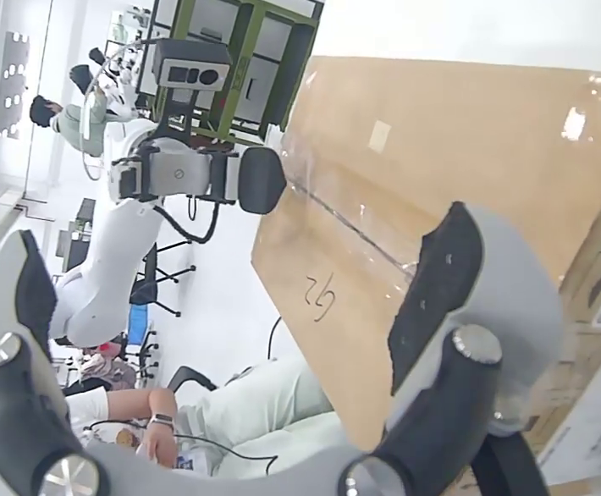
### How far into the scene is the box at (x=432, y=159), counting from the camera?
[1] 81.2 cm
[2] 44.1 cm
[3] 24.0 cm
3

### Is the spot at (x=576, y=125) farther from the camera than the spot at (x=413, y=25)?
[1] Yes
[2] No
2

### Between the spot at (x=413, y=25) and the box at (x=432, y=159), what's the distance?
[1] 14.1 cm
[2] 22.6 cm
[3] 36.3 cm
3

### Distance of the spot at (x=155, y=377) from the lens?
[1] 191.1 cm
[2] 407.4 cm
2

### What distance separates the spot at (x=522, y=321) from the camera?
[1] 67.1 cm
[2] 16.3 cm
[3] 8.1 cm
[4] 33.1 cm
3

